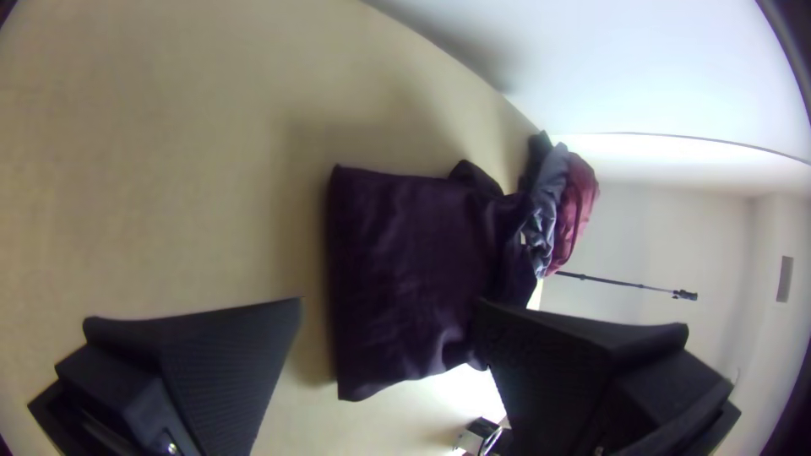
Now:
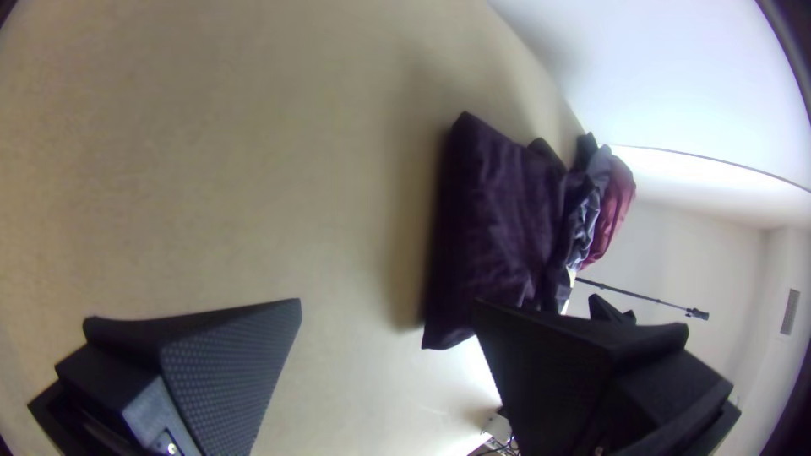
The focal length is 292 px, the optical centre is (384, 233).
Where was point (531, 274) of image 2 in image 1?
[455, 319]
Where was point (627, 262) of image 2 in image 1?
[605, 248]
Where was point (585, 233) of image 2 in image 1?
[543, 241]
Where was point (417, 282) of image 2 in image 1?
[322, 341]
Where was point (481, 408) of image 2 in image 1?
[445, 429]
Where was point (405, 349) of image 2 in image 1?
[325, 400]
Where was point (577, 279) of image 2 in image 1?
[555, 272]
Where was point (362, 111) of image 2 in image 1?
[225, 194]
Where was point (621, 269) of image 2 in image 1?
[600, 257]
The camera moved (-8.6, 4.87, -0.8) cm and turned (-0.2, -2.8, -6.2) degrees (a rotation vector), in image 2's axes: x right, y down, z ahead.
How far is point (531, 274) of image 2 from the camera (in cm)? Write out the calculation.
Match in image 1: (455, 319)
Lens distortion: too large to triangulate
Depth by eye ≈ 29.5 cm
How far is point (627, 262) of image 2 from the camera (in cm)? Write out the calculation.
Match in image 1: (605, 248)
Lens distortion: too large to triangulate
Depth by eye ≈ 102.6 cm
